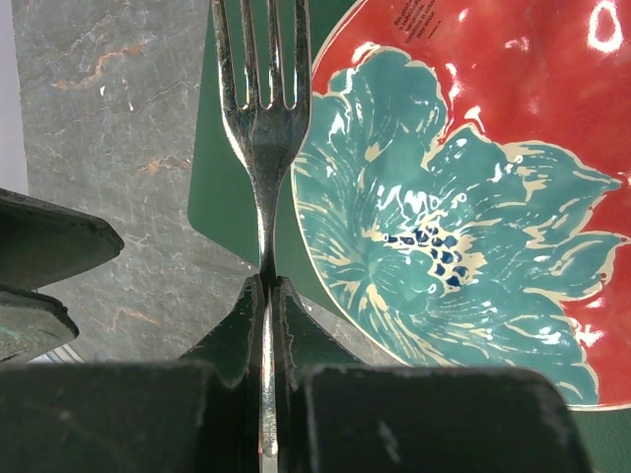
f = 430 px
**i need the depth for the spot at column 401, row 132
Roughly is fine. Reply in plain English.**
The distance from the camera to the spot at column 401, row 132 is 229mm.

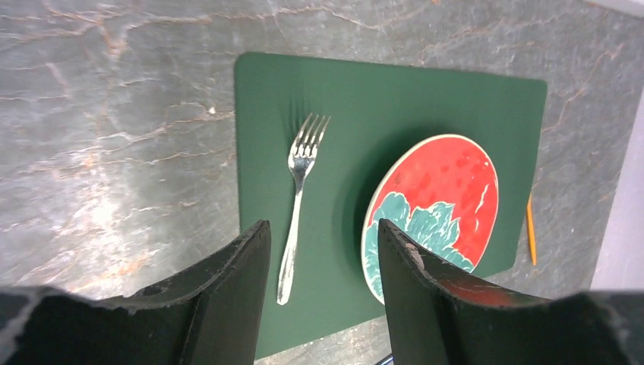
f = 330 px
**i need the depth for the spot at column 254, row 49
Roughly is fine. Reply in plain English.**
The distance from the camera to the spot at column 254, row 49 is 265mm.

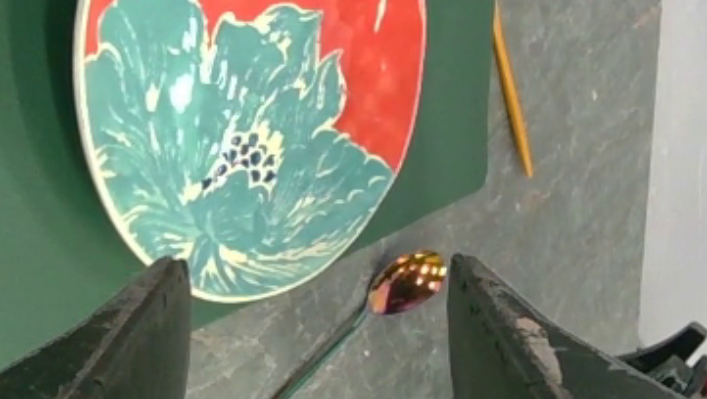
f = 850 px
**i need the depth for the spot at column 398, row 292
Roughly is fine. Reply in plain English.**
The distance from the camera to the spot at column 398, row 292 is 521mm.

